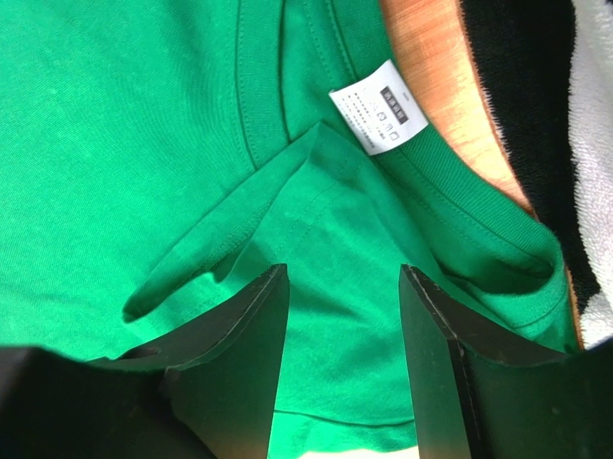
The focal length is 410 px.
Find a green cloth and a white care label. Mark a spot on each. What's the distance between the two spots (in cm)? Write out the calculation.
Green cloth: at (158, 167), depth ≈ 19.7 cm
White care label: at (376, 104), depth ≈ 16.4 cm
Gap across the image ≈ 10.4 cm
Depth gap = 19.7 - 16.4 = 3.3 cm
Straight-line distance = √(gap across the image² + depth gap²) = √(10.4² + 3.3²) = 10.9 cm
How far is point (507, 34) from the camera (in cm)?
14.5
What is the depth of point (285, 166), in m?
0.183
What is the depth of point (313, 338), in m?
0.224
